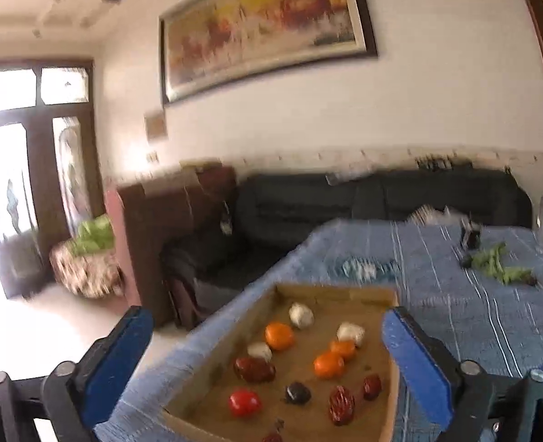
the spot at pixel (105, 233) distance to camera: 203 cm.
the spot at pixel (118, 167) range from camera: 287 cm.
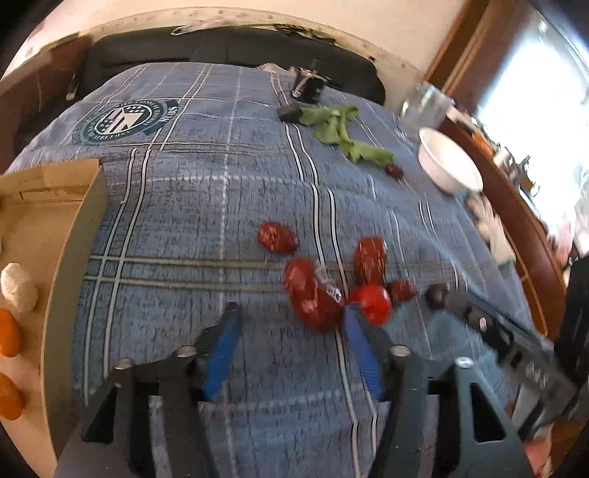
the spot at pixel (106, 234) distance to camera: 12 cm.
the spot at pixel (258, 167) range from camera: 20 cm.
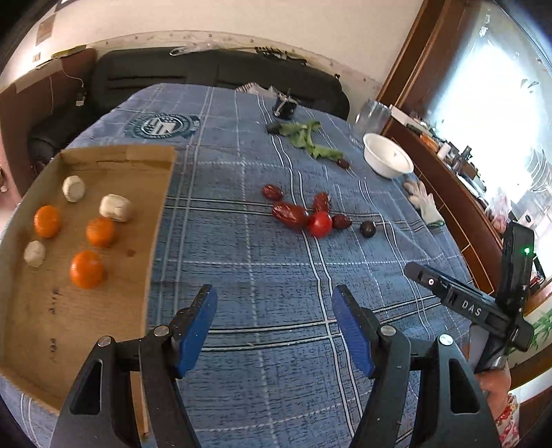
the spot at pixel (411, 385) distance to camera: 16 cm.
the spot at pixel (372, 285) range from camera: 24 cm.
